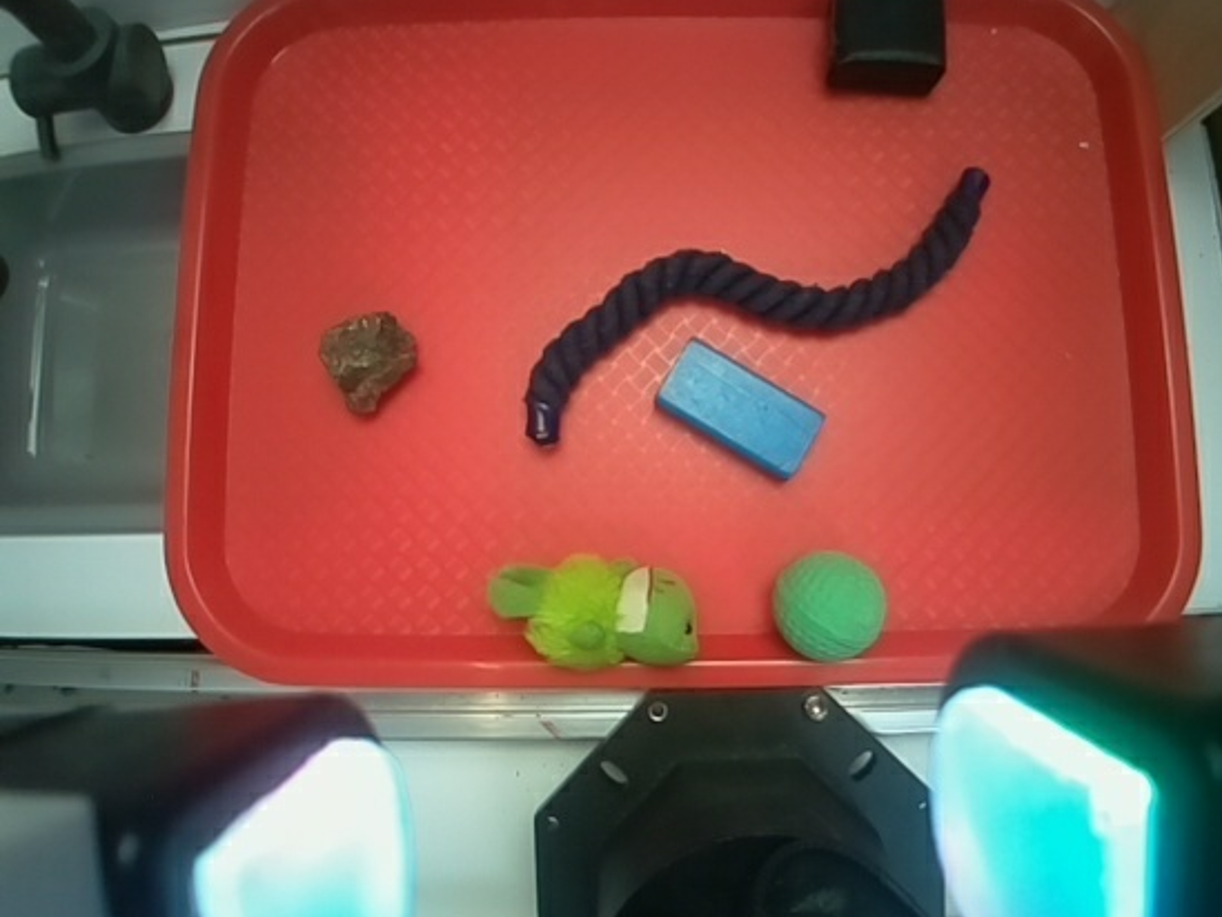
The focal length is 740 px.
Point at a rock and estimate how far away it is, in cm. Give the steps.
Pixel: (366, 361)
Endpoints: (334, 381), (410, 335)
Size in the image = √((410 − 334)² + (381 − 335)²) = 89 px
Actual size ≈ 3.3 cm
Depth = focal length × actual size / size in the image = 740 × 3.3 / 89 = 27.4 cm
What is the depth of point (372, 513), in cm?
28.4
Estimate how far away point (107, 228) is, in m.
0.295
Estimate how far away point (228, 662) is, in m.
0.268
